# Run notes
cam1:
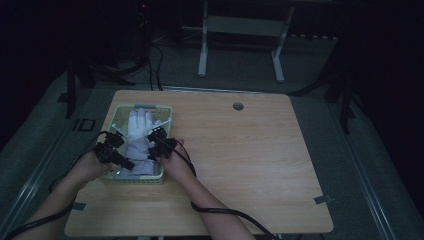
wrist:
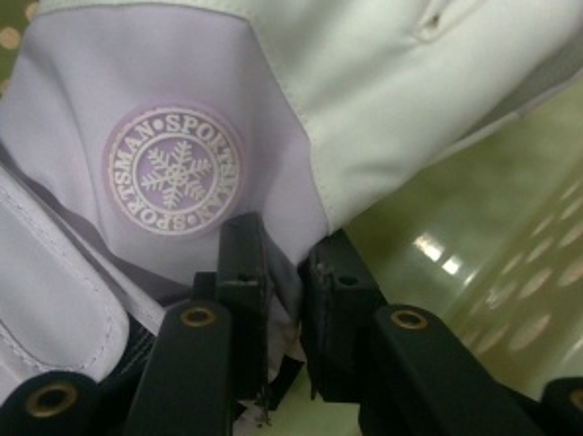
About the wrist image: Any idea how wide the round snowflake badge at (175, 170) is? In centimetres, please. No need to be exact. roughly 3 cm
